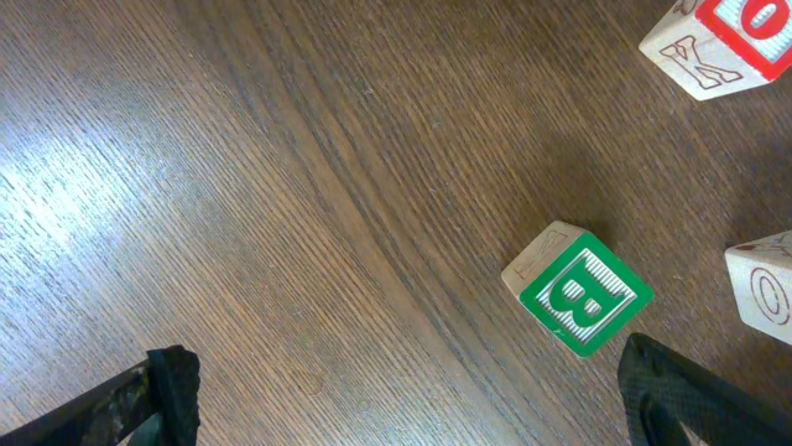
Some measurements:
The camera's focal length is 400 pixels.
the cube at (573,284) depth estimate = 16 centimetres.
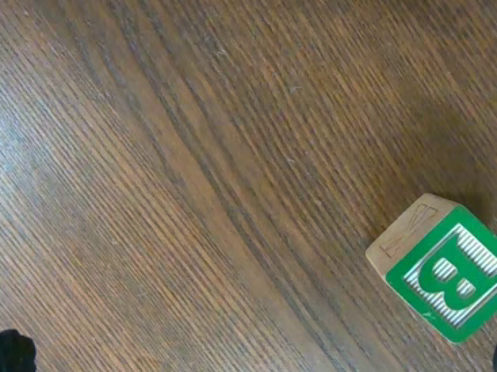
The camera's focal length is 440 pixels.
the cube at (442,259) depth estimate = 16 centimetres.
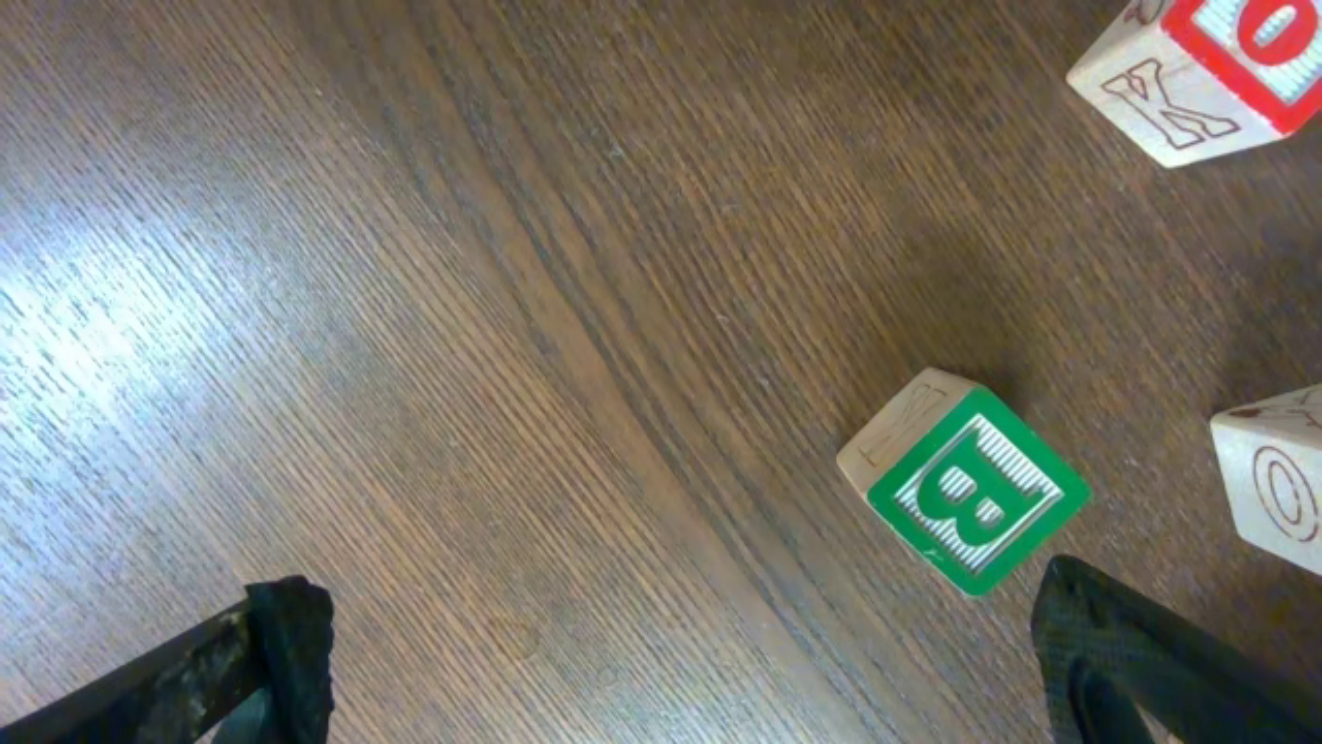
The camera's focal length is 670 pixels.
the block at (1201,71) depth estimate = 14 centimetres.
